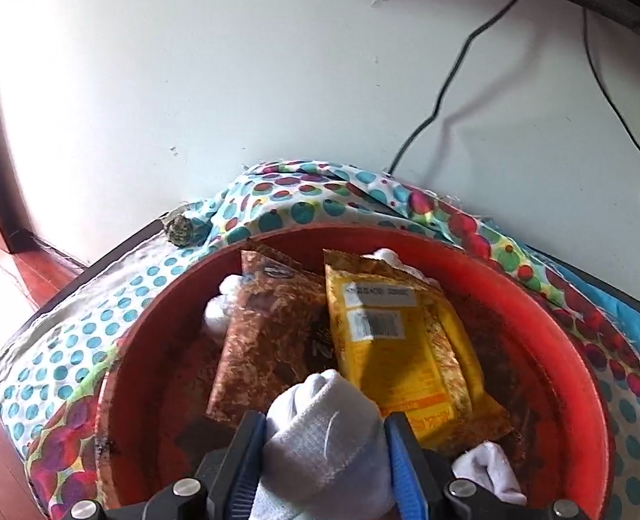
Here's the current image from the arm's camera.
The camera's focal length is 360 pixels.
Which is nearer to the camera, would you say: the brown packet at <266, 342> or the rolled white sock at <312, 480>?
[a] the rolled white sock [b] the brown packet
a
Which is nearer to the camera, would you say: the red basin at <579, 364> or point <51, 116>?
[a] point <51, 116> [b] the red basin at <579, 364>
b
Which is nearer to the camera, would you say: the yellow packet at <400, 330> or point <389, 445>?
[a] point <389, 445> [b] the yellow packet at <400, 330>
a
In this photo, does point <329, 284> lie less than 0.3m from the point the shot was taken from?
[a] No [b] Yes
b
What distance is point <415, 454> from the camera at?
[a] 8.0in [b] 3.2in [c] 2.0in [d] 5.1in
b
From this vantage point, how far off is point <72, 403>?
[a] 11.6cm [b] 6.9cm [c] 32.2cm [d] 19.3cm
d
